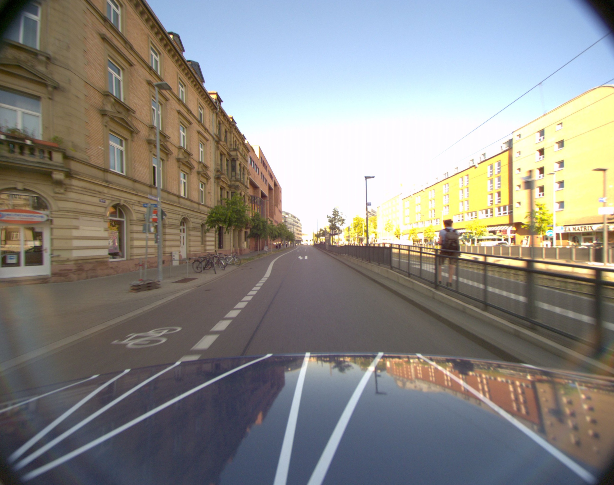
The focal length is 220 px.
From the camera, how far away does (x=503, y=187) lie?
38.2 meters

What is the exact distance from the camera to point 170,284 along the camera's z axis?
9424 mm

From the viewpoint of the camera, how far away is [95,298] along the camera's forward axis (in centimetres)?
707

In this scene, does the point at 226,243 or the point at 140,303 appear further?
the point at 226,243

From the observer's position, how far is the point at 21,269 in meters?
10.1

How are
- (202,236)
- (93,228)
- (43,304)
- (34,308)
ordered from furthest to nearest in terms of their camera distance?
1. (202,236)
2. (93,228)
3. (43,304)
4. (34,308)

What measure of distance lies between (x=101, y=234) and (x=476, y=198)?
187 ft

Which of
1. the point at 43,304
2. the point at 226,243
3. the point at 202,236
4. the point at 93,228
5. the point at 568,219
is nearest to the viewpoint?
the point at 43,304

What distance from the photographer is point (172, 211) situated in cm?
1565

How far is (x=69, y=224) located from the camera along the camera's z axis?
9098mm

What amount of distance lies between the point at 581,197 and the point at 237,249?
4382 centimetres

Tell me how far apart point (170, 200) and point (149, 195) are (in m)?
2.03

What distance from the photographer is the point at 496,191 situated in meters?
39.7

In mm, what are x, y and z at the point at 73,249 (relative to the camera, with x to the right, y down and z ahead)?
(-10029, 193, 9216)

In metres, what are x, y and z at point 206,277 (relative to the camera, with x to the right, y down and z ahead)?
(-5.39, 1.71, 11.42)

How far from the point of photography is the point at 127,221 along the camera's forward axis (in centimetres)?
1219

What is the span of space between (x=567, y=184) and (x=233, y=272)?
42.4 m

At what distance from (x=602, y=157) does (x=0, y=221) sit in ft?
160

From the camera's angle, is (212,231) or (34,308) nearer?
(34,308)

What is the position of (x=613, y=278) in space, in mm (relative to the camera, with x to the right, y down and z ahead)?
(11867, 1287, 8374)

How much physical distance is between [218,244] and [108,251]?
1318 cm

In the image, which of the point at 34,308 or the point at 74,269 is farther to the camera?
the point at 74,269

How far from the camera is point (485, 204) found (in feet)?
139
